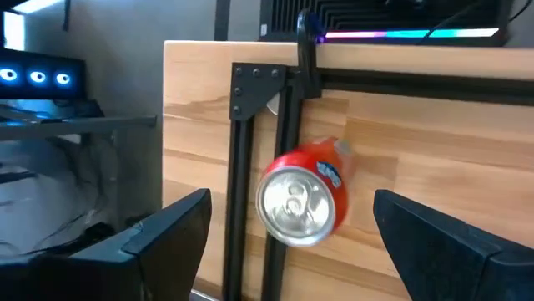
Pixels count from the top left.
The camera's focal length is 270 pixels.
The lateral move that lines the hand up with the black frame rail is 2 centimeters to the left.
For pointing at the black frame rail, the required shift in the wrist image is up.
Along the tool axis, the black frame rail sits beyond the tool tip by 18 centimeters.
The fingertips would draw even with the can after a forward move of 6 centimeters.
